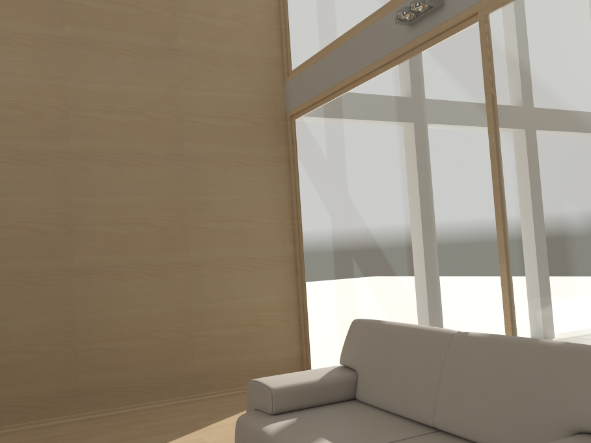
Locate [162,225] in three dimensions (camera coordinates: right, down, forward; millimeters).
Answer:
(-1205, 35, 5194)

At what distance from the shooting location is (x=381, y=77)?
4468 mm

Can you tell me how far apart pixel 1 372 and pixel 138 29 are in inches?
125

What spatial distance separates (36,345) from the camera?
464 cm

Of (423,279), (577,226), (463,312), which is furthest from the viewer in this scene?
(423,279)

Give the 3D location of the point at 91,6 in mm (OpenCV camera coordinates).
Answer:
(-1807, -1902, 5068)

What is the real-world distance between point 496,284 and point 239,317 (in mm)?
2664

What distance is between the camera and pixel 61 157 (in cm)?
485

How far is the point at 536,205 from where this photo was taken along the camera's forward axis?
3200 millimetres

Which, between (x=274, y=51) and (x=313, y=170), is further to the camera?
(x=274, y=51)

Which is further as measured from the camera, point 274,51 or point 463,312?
point 274,51

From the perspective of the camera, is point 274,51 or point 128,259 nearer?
point 128,259

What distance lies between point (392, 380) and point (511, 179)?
53.6 inches

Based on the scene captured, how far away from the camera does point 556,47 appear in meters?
3.06

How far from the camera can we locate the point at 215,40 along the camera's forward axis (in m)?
5.58

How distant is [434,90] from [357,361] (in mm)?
1919

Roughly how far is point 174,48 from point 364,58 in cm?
188

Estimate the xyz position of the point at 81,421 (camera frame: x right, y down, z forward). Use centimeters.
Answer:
(-175, 164, 468)

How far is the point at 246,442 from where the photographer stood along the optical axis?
288cm

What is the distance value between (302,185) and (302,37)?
1432 millimetres

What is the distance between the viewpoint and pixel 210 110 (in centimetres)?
550

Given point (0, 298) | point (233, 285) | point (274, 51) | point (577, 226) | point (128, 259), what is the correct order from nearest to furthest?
point (577, 226)
point (0, 298)
point (128, 259)
point (233, 285)
point (274, 51)

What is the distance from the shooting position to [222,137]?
5.53 m
